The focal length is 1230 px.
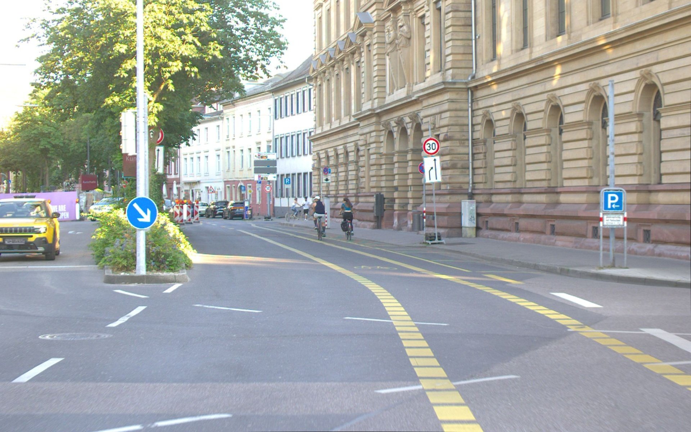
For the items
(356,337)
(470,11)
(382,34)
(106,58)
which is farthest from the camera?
(382,34)

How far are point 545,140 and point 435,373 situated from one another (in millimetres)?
29028

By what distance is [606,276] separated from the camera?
25707 millimetres

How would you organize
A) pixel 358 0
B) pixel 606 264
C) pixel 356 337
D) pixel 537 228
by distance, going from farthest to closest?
pixel 358 0 > pixel 537 228 > pixel 606 264 > pixel 356 337

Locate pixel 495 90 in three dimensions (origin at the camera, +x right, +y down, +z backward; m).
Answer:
(5.50, -4.36, -44.62)

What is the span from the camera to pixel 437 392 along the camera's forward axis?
9.85m

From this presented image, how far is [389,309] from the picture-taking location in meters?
17.2

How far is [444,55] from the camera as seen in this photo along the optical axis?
160ft

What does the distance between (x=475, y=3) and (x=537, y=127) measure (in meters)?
8.20

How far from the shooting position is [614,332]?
47.1ft

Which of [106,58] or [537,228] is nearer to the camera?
[106,58]

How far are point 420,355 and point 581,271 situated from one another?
50.5 ft

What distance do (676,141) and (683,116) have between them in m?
0.67

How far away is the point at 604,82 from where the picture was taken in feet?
113

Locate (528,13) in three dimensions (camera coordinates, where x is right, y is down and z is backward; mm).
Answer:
(6224, -6607, -41443)

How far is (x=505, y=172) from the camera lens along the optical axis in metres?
45.0

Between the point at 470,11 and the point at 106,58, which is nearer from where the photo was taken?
the point at 106,58

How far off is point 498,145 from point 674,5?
15.5m

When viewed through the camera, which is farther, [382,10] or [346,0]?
[346,0]

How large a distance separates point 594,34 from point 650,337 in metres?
22.5

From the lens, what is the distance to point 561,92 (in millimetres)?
37741

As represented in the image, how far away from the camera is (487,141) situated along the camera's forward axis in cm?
4566

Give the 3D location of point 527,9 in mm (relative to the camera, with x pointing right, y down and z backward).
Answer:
(6202, -6745, -41433)
